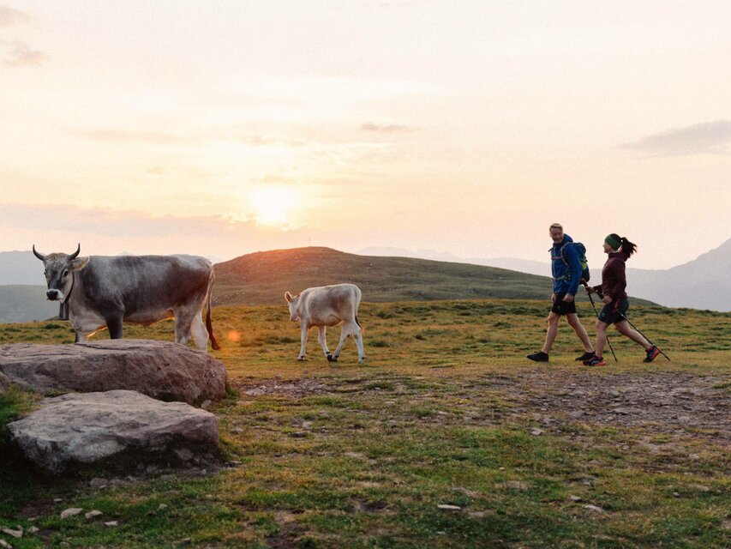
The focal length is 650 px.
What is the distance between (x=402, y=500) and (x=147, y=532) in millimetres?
2461

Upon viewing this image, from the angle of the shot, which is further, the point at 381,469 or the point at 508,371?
the point at 508,371

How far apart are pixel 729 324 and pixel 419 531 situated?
34134 millimetres

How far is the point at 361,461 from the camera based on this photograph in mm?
8015

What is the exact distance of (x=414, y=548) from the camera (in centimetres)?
557

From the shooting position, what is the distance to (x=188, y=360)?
11452 mm

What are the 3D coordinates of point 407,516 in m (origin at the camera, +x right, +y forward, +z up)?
(0.40, 6.22, -2.33)

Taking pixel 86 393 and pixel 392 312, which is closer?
pixel 86 393

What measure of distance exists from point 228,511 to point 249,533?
0.59 m

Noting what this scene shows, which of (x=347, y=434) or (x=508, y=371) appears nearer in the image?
(x=347, y=434)

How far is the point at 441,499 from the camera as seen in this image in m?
6.62

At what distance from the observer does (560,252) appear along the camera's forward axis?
685 inches

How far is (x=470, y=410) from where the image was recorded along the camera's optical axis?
36.7 ft

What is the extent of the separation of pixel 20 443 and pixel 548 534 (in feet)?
18.7

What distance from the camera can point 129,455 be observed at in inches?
293

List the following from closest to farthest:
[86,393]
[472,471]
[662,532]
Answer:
1. [662,532]
2. [472,471]
3. [86,393]

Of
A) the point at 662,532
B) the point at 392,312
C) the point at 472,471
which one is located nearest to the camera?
the point at 662,532

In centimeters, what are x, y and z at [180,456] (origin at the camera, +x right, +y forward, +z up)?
(-221, 771, -217)

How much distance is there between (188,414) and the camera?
809cm

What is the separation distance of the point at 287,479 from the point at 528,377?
9206mm

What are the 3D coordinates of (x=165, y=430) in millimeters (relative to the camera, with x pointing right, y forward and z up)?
(-2376, 7686, -1852)

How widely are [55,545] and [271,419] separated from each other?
5.20m

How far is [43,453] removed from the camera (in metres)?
7.18
